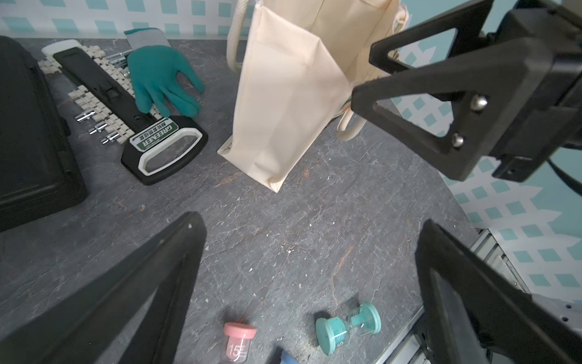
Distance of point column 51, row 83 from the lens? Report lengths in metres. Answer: 0.330 metres
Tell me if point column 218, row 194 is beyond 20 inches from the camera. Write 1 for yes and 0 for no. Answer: 0
